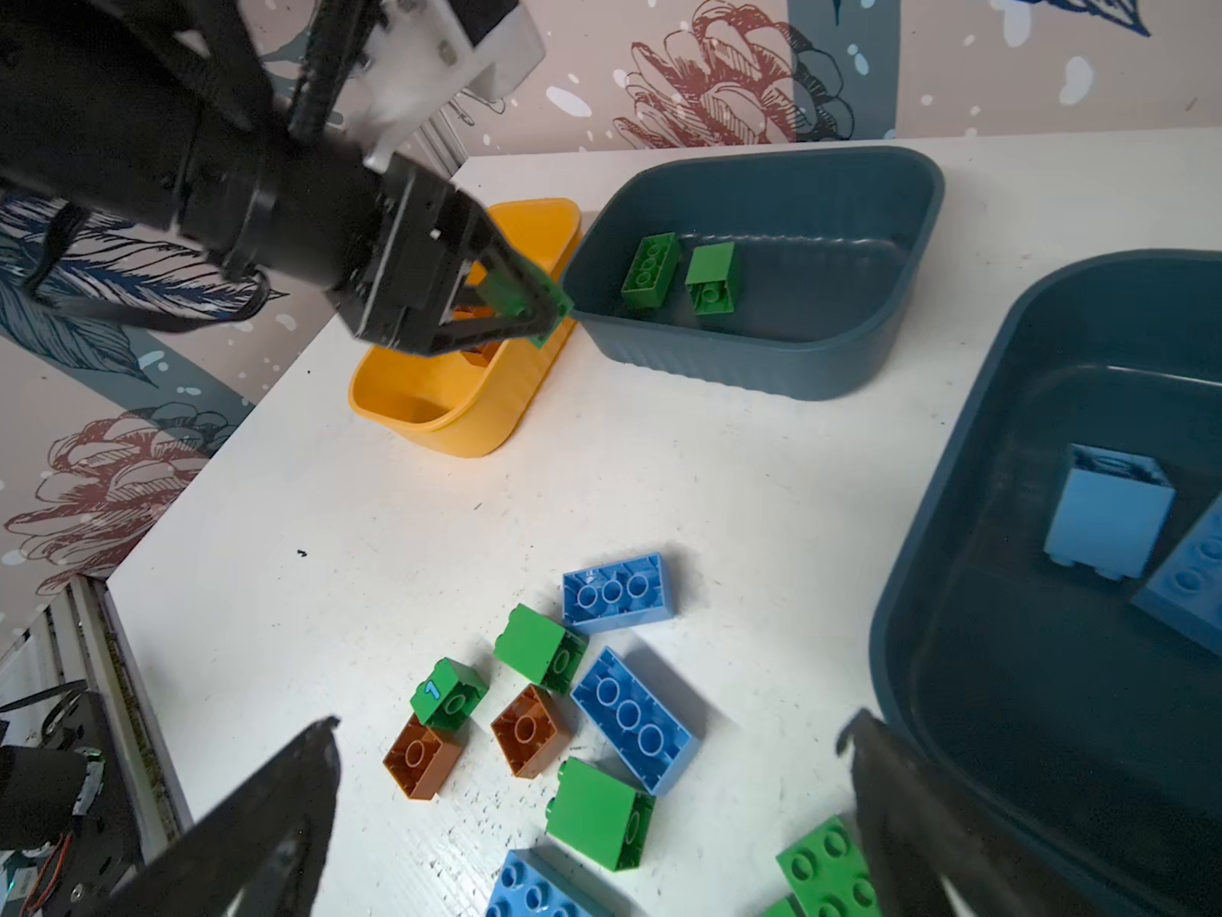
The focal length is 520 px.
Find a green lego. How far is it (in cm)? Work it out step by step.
Location: (601, 810)
Edges: (555, 795), (644, 840)
Span in pixels = sqrt((644 - 555)**2 + (840 - 795)**2) = 100 px
True span ~ 4.8 cm
Distance = focal length * true span / span in pixels = 520 * 4.8 / 100 = 25.0 cm
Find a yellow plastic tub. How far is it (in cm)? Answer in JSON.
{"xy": [494, 390], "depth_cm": 39.7}
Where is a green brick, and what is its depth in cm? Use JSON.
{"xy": [535, 647], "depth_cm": 29.5}
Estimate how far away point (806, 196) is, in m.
0.38
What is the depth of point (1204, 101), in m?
0.33
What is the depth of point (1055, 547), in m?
0.23
